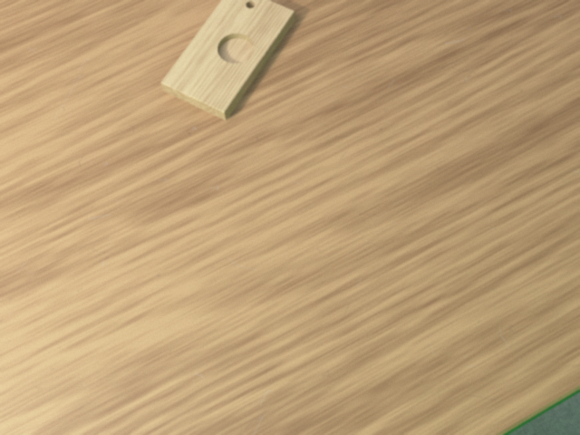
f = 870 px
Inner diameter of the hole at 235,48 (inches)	1.2
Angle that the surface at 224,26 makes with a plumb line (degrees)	90
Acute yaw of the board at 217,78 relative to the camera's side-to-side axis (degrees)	60
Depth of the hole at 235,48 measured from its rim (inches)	0.3
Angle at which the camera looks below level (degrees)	65
